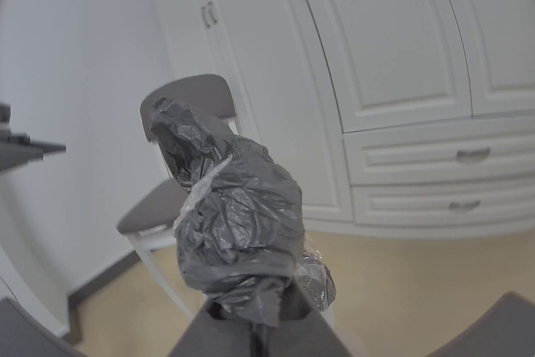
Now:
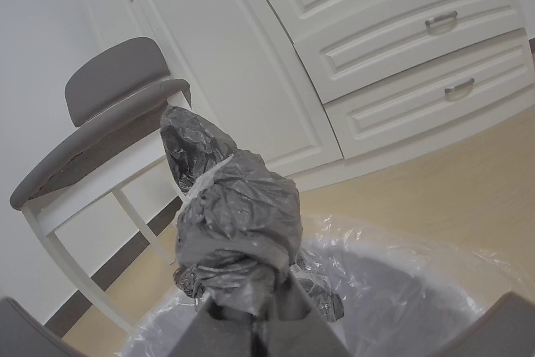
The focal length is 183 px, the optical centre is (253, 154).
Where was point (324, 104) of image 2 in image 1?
[352, 185]
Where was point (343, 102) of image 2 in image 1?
[366, 187]
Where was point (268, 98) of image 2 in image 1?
[311, 163]
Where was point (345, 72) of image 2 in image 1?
[376, 168]
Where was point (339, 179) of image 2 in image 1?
[346, 233]
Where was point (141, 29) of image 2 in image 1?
[215, 62]
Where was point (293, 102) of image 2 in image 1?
[329, 173]
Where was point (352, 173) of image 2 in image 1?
[357, 232]
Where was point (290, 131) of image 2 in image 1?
[320, 190]
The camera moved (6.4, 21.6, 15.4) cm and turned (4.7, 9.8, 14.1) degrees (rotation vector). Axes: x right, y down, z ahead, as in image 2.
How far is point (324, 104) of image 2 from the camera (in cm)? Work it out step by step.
In image 1: (352, 185)
Lens distortion: too large to triangulate
Estimated depth ≈ 48.0 cm
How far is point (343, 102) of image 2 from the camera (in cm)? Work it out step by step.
In image 1: (366, 187)
Lens distortion: too large to triangulate
Estimated depth ≈ 46.0 cm
